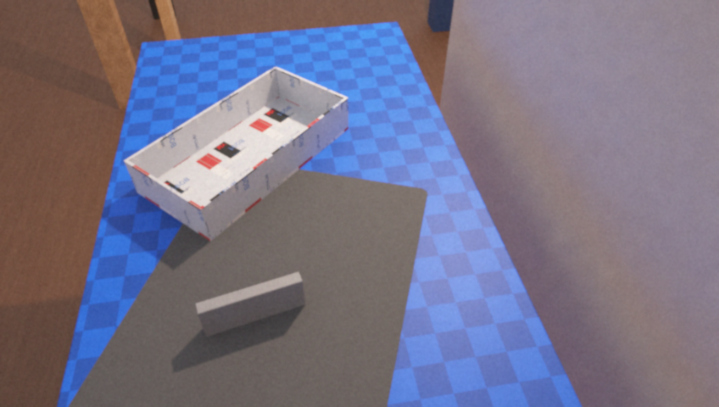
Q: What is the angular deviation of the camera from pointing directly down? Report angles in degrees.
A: about 44°
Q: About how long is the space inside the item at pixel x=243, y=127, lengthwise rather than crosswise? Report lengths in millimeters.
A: about 331 mm
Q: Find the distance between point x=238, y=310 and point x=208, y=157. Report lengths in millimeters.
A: about 348 mm
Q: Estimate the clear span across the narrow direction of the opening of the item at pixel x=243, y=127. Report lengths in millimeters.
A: about 165 mm
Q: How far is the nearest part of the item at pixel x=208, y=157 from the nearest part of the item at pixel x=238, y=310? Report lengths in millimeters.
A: about 141 mm
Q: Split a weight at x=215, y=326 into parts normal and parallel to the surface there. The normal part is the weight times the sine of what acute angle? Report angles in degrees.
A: about 0°
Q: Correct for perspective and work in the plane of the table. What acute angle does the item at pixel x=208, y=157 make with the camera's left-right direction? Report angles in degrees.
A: about 54°
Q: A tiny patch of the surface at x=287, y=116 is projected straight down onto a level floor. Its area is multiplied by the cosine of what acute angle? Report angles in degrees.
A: about 0°
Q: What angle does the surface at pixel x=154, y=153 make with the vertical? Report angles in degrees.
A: about 0°
